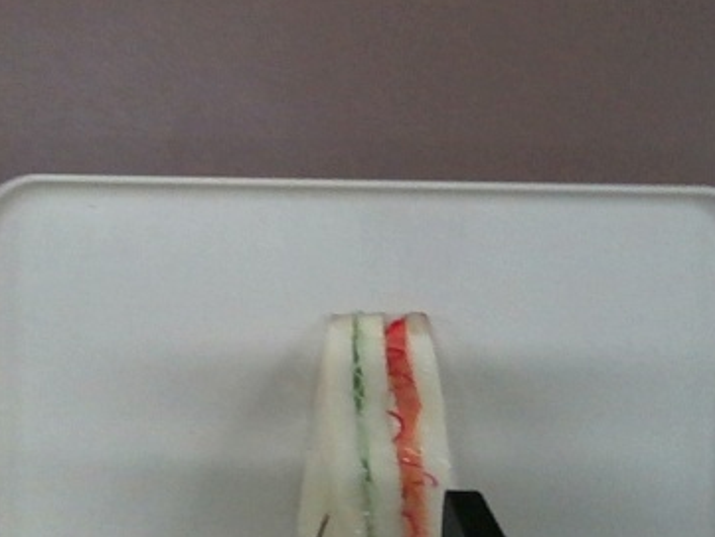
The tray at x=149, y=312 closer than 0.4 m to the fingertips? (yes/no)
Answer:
Yes
